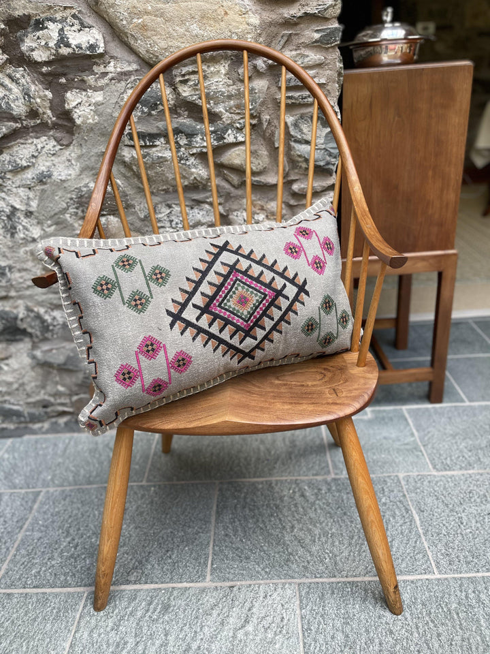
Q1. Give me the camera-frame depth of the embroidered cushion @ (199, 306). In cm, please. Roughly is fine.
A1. Somewhere near 114 centimetres.

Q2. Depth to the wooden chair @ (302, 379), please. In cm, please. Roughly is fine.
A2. 121 centimetres, roughly.

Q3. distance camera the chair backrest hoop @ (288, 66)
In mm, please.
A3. Its depth is about 1320 millimetres.

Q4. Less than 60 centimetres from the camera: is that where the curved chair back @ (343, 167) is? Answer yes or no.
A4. No.

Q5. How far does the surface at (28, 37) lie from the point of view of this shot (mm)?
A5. Around 1368 millimetres.

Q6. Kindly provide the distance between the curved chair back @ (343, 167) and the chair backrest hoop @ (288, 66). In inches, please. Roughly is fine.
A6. approx 9 inches

